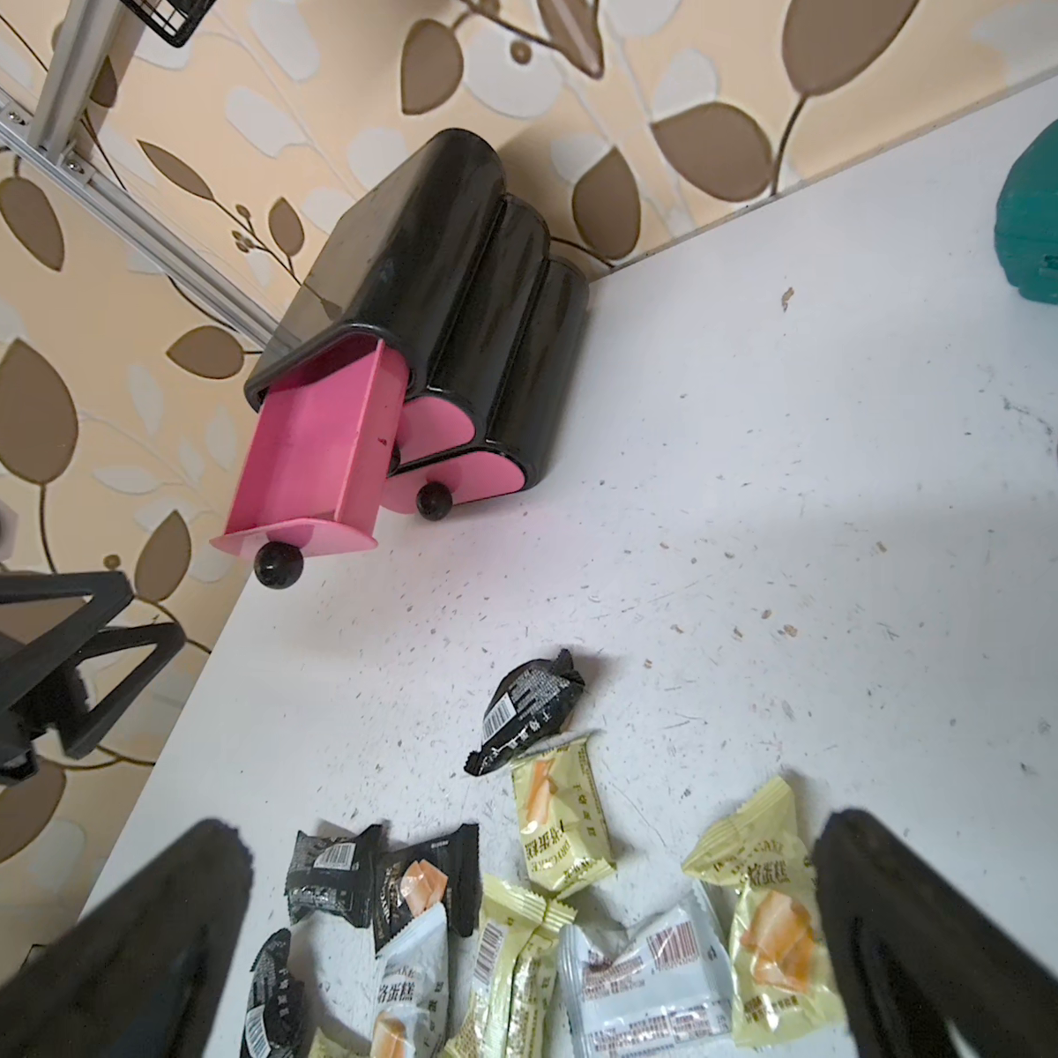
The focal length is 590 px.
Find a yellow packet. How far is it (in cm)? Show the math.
Pixel: (561, 817)
Edges: (519, 828), (602, 810)
Size in the image = √((602 − 519)² + (828 − 810)²) = 85 px
True size ≈ 4.4 cm
Distance from the camera = focal length × true size ÷ size in the image = 590 × 4.4 ÷ 85 = 30.5 cm
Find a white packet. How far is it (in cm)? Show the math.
Pixel: (408, 979)
Edges: (378, 978), (447, 983)
Size in the image = √((447 − 378)² + (983 − 978)²) = 69 px
True size ≈ 3.6 cm
Distance from the camera = focal length × true size ÷ size in the image = 590 × 3.6 ÷ 69 = 30.8 cm
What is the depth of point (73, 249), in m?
0.707
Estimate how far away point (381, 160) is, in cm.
57.7
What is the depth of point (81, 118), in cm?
65.2
